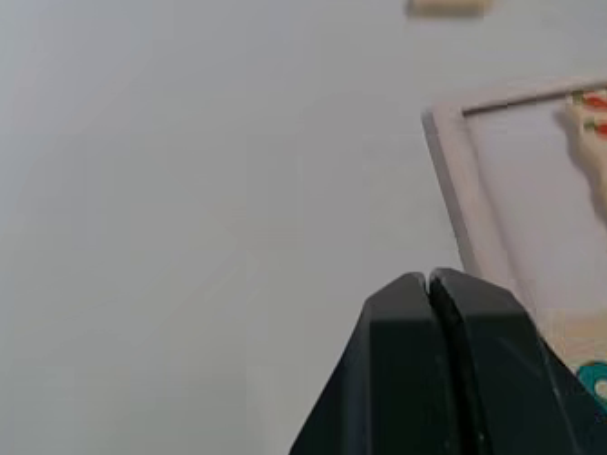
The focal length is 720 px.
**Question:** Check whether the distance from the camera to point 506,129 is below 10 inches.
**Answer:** Yes.

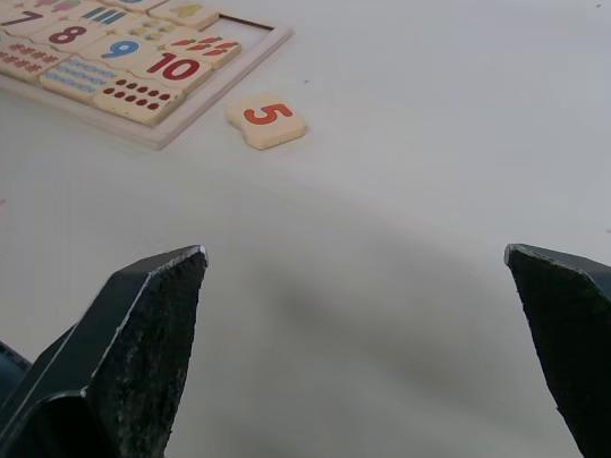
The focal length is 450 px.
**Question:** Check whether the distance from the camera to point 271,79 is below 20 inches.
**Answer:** Yes.

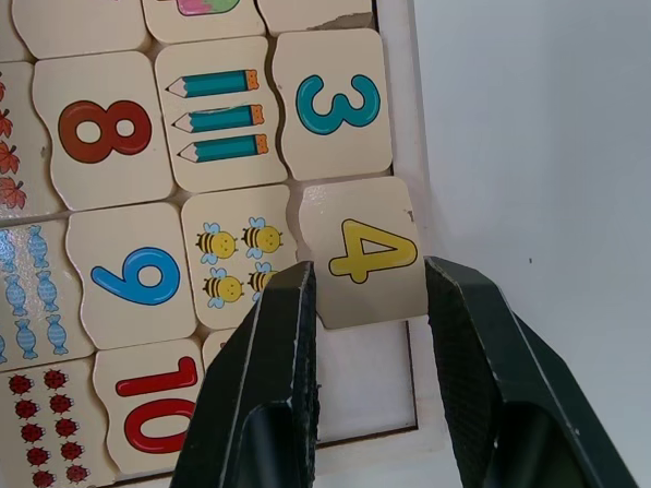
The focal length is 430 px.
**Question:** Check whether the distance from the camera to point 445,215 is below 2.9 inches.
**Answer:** No.

